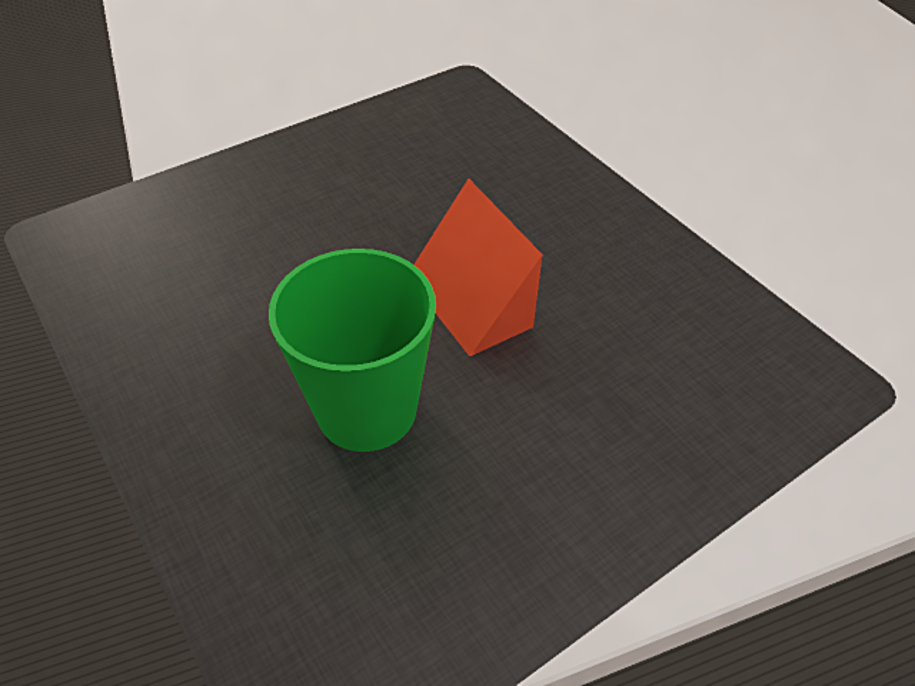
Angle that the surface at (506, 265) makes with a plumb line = 37 degrees
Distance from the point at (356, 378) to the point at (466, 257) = 5.6 inches
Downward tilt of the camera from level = 50 degrees
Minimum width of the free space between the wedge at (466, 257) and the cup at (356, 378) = 1.6 inches
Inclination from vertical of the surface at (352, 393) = 8 degrees
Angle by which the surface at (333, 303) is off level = 82 degrees
